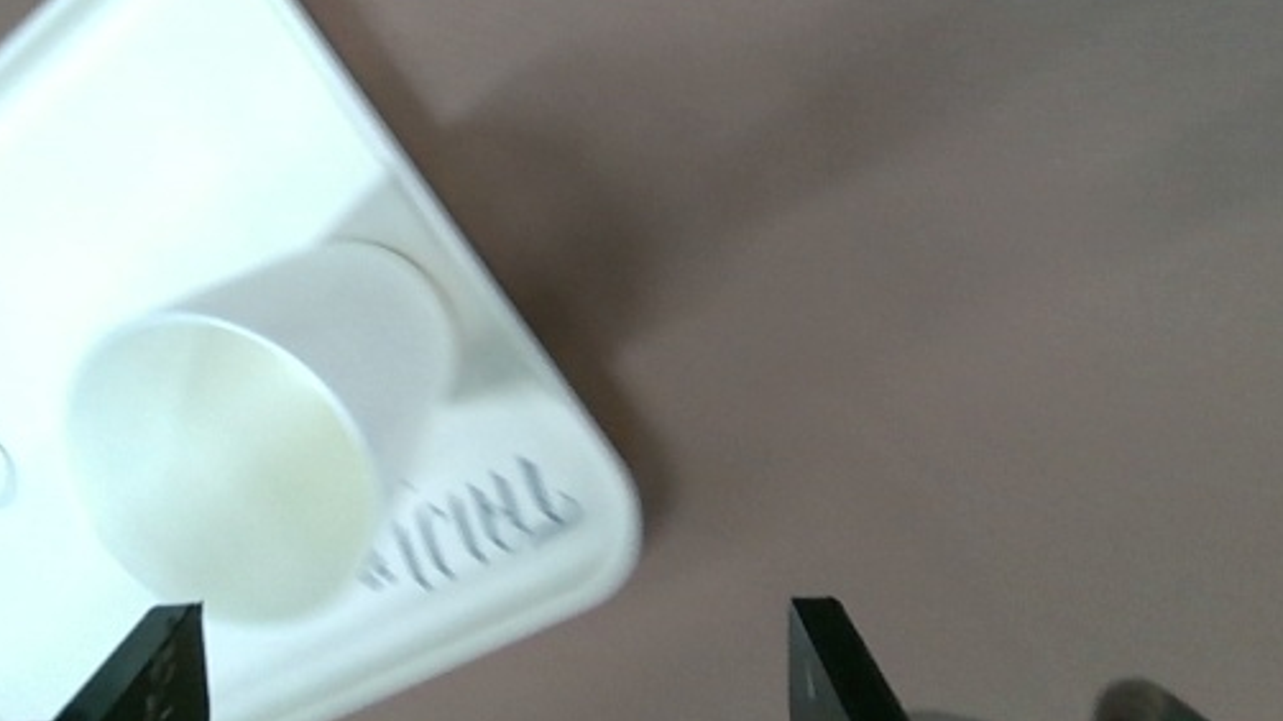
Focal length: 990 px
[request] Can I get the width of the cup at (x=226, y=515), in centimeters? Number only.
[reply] 9.2
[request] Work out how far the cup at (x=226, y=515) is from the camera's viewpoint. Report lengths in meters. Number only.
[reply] 0.214
